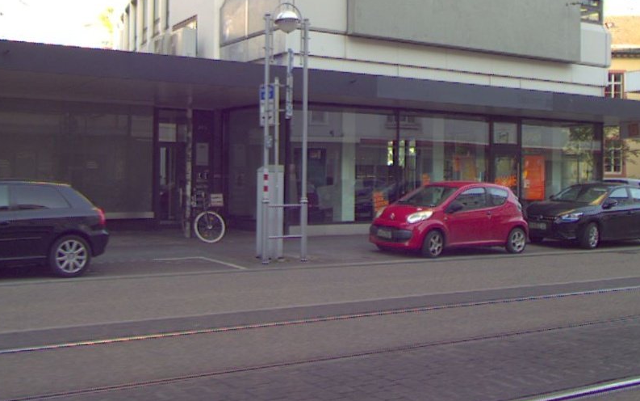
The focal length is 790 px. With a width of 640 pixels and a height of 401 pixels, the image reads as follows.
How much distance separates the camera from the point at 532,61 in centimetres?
2410

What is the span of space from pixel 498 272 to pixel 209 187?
752 centimetres

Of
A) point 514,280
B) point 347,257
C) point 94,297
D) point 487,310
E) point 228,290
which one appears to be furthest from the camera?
point 347,257

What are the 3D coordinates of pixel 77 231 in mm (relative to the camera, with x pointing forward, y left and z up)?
(11902, 3717, -451)

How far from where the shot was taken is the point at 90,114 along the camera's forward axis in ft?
61.6

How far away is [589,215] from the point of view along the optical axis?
19036mm

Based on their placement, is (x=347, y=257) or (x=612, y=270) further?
(x=347, y=257)

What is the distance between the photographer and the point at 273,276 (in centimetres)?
1141

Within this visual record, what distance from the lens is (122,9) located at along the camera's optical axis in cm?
3276

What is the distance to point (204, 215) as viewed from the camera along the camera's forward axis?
17768mm

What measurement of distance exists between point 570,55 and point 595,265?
1267 centimetres

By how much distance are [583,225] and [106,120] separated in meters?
11.4

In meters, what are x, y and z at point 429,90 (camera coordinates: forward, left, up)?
(19.33, -2.60, 2.57)

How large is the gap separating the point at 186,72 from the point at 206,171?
22.0ft

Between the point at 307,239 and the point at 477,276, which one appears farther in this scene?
the point at 307,239

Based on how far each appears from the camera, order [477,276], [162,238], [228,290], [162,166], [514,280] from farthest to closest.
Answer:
1. [162,166]
2. [162,238]
3. [477,276]
4. [514,280]
5. [228,290]

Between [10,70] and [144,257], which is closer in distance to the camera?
[144,257]

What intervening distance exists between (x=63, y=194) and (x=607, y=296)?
771cm

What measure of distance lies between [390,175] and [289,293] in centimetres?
1157

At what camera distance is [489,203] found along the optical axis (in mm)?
16920

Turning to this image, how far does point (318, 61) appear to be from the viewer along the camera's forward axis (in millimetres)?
19729

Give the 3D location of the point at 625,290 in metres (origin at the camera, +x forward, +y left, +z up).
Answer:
(9.86, -3.60, -1.02)

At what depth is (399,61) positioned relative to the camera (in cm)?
2124
